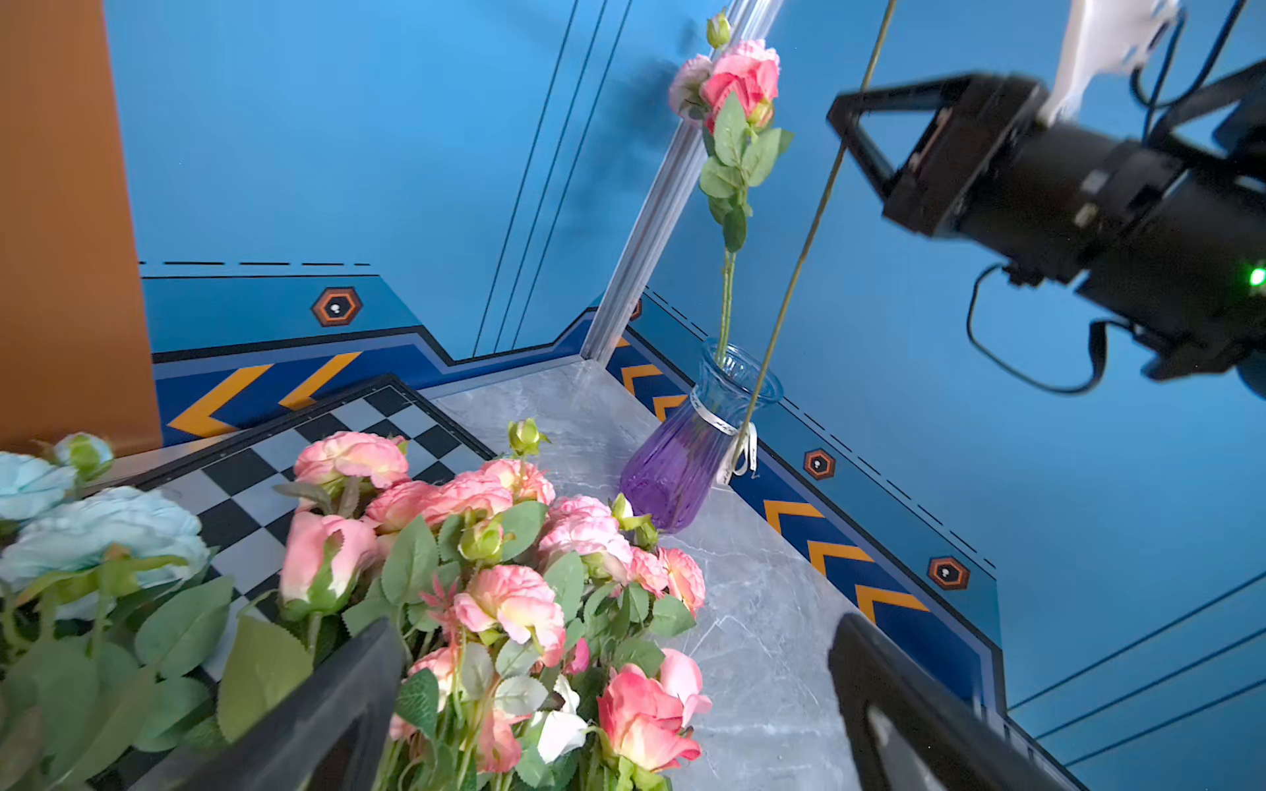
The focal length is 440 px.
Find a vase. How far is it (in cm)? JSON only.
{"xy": [674, 465], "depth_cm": 51.7}
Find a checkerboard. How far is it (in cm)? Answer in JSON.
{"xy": [221, 482], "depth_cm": 34.2}
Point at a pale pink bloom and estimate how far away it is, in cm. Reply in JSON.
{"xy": [358, 454], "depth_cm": 33.5}
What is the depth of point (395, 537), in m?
0.322
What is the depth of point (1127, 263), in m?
0.185
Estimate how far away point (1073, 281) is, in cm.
20.4
